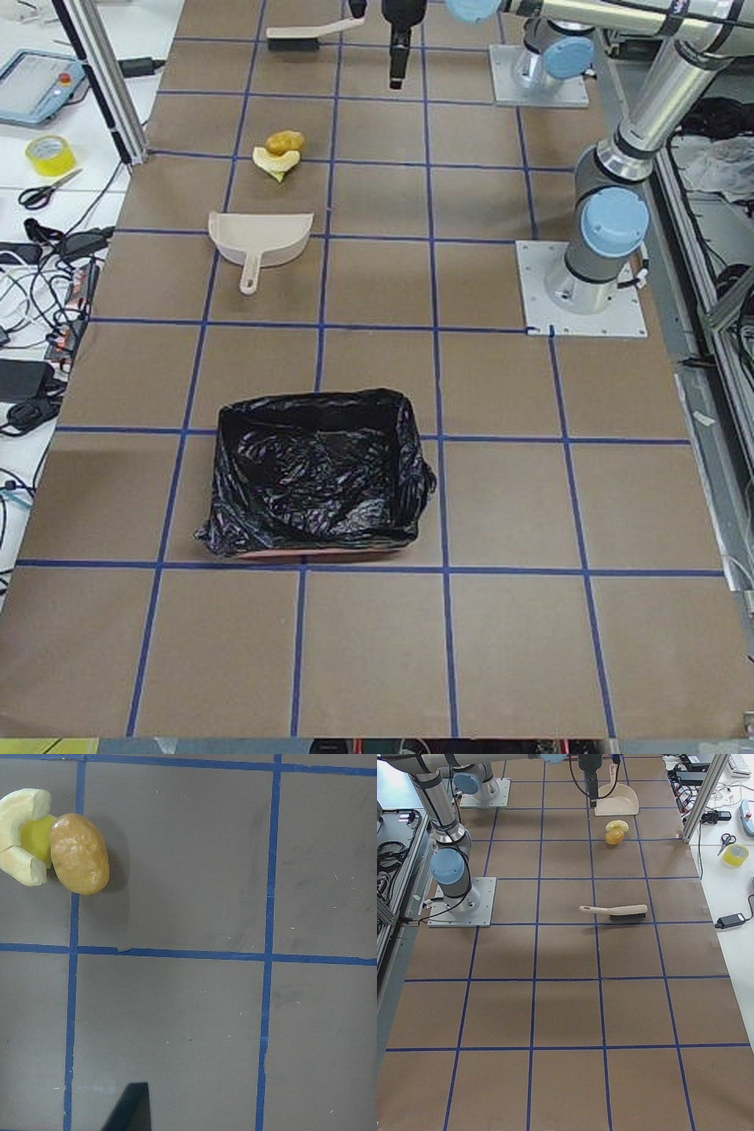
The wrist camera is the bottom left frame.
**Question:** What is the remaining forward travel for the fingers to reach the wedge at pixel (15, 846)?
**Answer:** 29.7 centimeters

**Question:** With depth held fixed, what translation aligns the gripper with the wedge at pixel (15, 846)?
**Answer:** Left by 26.4 centimeters; up by 13.8 centimeters

